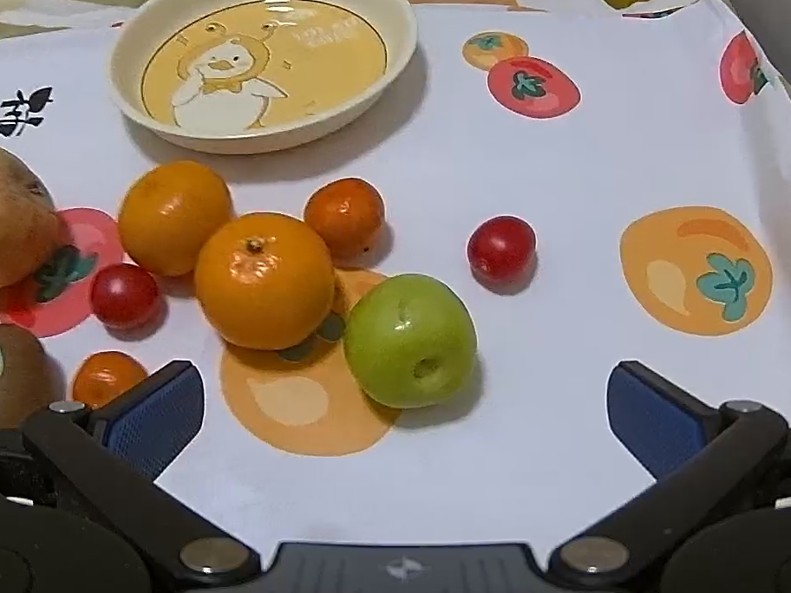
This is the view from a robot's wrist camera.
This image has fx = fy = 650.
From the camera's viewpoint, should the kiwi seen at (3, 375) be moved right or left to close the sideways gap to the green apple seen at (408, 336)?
right
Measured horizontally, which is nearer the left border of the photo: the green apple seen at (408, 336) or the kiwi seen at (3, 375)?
the kiwi
